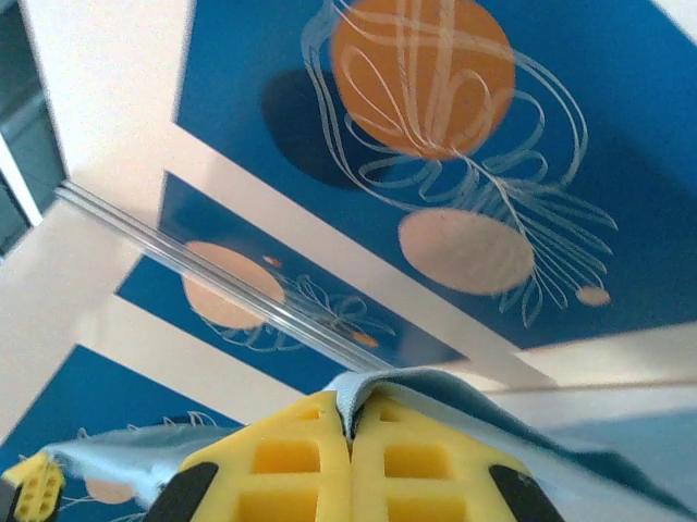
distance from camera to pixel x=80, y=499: 706 mm.
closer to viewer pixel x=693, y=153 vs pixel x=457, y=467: Pixel x=457, y=467.
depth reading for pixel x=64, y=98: 599 mm.
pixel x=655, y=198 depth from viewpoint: 362 mm.
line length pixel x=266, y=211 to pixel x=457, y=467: 595 mm.
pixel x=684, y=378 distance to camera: 566 mm.
